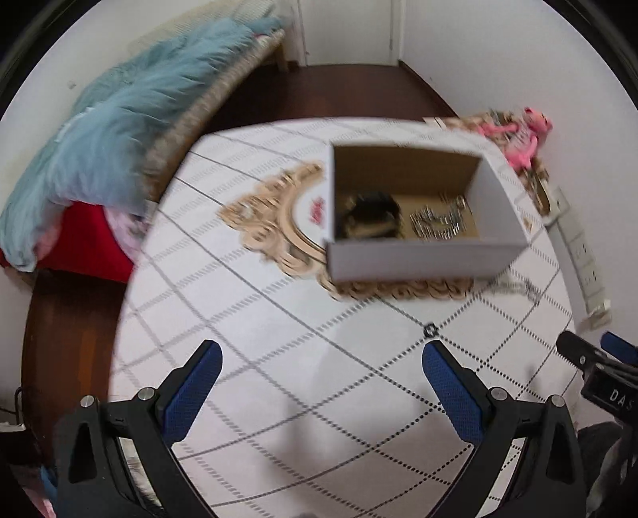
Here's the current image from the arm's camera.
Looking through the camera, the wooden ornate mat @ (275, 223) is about 10.4 in away.
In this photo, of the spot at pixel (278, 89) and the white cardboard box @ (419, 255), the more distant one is the spot at pixel (278, 89).
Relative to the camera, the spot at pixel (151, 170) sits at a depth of 15.7 in.
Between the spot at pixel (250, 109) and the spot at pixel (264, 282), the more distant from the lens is the spot at pixel (250, 109).
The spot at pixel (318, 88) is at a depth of 54.3 in.
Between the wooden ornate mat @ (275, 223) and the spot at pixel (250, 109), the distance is 57.7 in.
